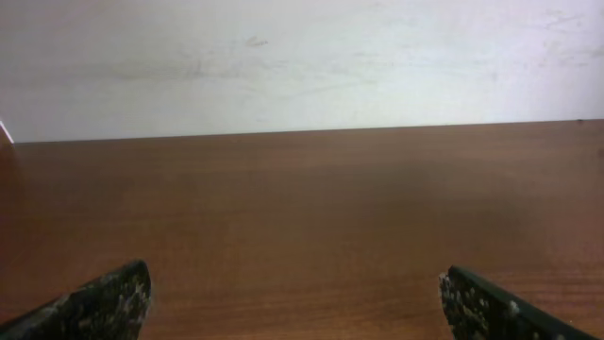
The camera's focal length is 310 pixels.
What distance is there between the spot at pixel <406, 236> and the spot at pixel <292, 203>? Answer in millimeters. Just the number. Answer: 151
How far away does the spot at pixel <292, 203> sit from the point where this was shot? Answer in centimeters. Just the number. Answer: 41.4
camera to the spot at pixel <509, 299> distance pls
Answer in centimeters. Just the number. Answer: 7.1
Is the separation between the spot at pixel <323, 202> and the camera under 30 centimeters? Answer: No.
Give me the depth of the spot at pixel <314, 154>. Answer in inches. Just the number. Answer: 21.0
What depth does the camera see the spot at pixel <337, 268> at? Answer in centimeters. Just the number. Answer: 31.5
